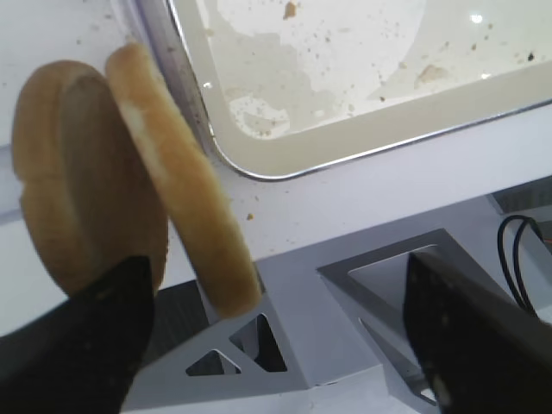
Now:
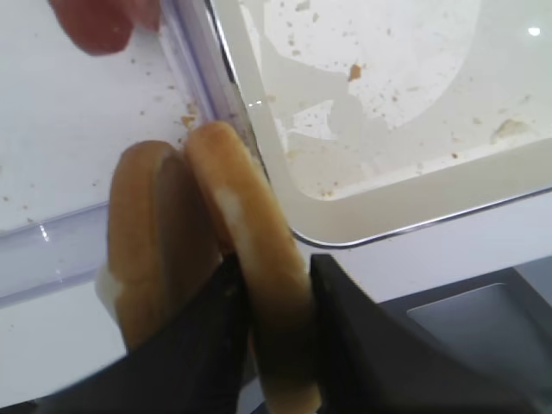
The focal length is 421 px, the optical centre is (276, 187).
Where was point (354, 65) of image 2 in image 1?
[290, 4]
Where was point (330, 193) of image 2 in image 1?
[268, 132]
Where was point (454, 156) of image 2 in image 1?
[382, 99]
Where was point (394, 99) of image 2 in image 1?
[327, 40]
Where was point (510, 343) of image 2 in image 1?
hidden
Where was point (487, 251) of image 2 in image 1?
[413, 193]
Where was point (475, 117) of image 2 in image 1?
[401, 62]
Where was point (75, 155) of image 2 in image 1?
[8, 84]
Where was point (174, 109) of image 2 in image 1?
[111, 39]
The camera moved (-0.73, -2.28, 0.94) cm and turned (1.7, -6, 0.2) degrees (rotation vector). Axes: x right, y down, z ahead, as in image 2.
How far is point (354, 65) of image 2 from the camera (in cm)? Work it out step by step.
Same point in image 1: (290, 4)
Lens distortion: small
Without the rotation = (290, 4) rotated by (-1.7, 6, -0.2) degrees = (333, 17)
Parallax in y = 17 - 65 = -48 px
Pixels from centre = 17 - 187 = -170 px
Depth = (focal length * move down - pixels from centre * move ahead) / parallax = (421 * (-2.28) - (-170) * 0.94) / (-48) = (-959.88 - (-159.8)) / (-48) = -800.08 / (-48) = 16.7 cm
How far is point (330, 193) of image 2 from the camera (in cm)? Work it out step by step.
Same point in image 1: (268, 132)
Lens distortion: small
Without the rotation = (268, 132) rotated by (-1.7, 6, -0.2) degrees = (312, 144)
Parallax in y = 144 - 193 = -49 px
Pixels from centre = 144 - 187 = -43 px
Depth = (focal length * move down - pixels from centre * move ahead) / parallax = (421 * (-2.28) - (-43) * 0.94) / (-49) = (-959.88 - (-40.42)) / (-49) = -919.46 / (-49) = 18.8 cm
